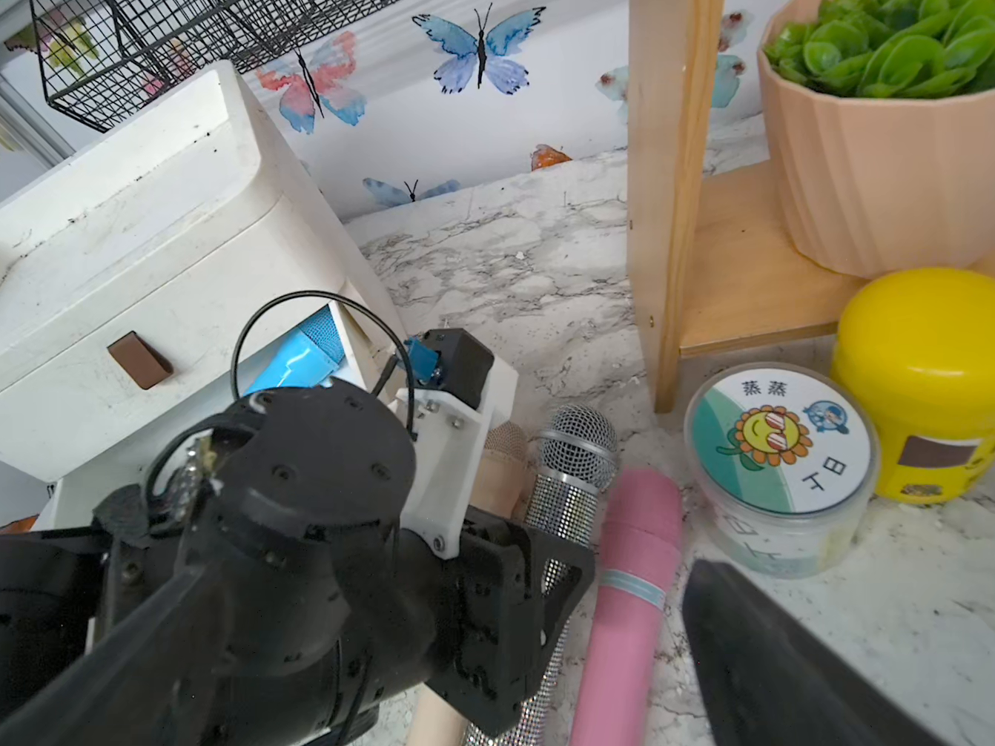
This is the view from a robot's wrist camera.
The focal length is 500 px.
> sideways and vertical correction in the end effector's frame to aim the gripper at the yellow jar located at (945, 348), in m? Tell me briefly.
It's 0.222 m right and 0.024 m down.
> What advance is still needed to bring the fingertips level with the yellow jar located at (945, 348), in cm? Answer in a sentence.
Along the gripper's pointing direction, the yellow jar located at (945, 348) lies ahead of the fingertips by 13.0 cm.
